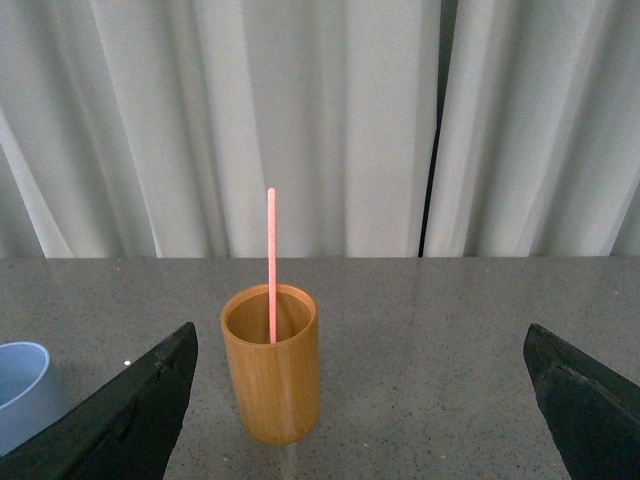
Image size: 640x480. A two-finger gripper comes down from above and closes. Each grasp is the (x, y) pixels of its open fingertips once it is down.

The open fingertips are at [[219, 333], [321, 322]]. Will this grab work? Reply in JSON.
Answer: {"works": true}

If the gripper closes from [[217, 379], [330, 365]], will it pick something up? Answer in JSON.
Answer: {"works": false, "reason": "slips"}

